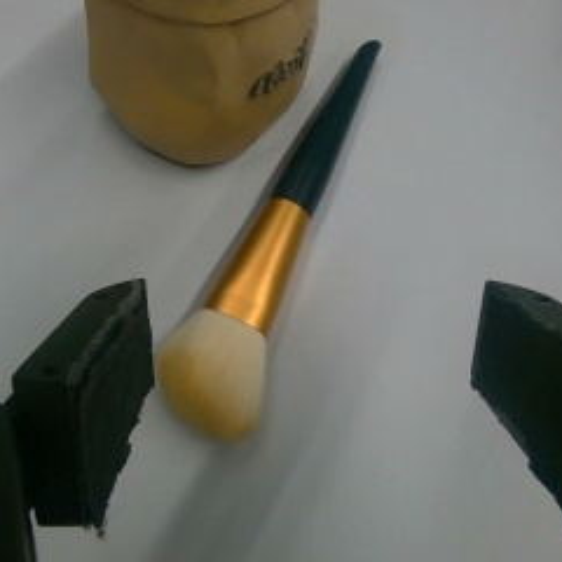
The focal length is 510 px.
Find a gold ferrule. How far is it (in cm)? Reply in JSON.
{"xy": [249, 289], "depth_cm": 15.7}
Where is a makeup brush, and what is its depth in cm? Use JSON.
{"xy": [211, 354], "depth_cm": 14.1}
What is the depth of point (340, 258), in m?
0.183
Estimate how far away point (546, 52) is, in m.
0.243
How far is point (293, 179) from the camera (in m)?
0.180
